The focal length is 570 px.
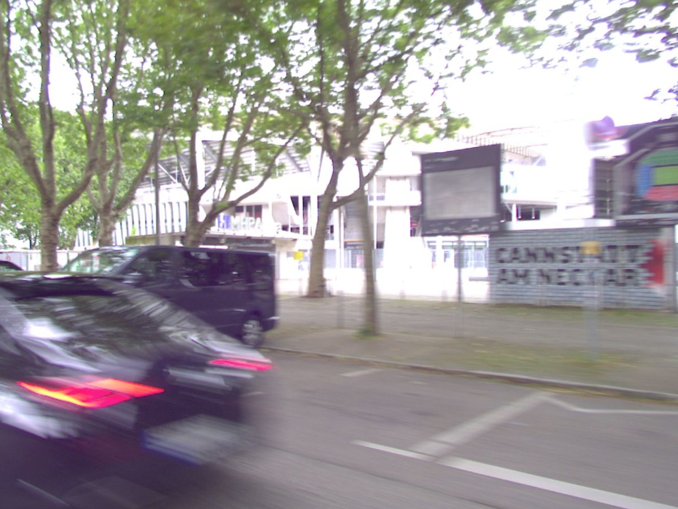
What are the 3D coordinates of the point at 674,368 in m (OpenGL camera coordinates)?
(4.75, -1.59, -8.94)

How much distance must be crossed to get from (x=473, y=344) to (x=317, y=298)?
33.1ft

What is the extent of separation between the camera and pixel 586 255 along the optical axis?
18.1 m

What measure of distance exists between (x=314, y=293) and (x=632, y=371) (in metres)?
13.1

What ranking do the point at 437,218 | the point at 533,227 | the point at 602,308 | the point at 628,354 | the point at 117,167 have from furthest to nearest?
the point at 117,167 → the point at 437,218 → the point at 533,227 → the point at 602,308 → the point at 628,354

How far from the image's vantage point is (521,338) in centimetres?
1198

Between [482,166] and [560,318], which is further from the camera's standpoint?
[482,166]

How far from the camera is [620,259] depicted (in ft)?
58.0

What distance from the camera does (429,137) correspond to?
28.8m

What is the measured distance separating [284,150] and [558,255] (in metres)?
12.6

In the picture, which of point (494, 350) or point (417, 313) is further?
point (417, 313)

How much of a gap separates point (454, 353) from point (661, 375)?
3074 millimetres

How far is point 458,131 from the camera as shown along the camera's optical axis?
27.8 m

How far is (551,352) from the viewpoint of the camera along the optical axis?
10.3m

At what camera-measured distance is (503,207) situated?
62.5 ft

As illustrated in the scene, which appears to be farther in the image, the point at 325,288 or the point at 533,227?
the point at 325,288

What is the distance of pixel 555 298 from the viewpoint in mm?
18616

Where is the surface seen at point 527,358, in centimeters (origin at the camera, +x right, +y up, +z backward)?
(312, -170, -1016)

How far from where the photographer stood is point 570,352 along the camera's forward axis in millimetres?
10304

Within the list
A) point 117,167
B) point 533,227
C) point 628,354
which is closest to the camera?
point 628,354

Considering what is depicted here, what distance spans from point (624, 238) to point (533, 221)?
8.11ft

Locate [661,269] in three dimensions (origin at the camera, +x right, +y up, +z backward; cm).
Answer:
(879, -42, -1717)

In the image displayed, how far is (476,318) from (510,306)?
3011 mm
